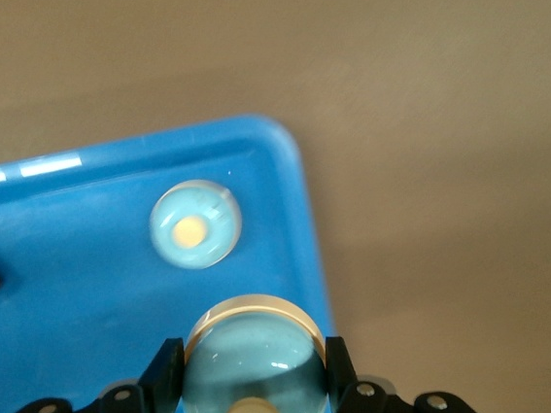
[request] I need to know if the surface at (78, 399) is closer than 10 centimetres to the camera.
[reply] no
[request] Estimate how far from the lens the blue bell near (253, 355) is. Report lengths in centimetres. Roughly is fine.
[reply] about 14 centimetres
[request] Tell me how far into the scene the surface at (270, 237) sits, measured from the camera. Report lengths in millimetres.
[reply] about 295 millimetres
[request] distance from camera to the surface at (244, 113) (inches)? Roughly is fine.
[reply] about 11 inches
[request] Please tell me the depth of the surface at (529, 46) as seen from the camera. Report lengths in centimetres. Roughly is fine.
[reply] about 30 centimetres
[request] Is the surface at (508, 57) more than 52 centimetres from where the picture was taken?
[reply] no
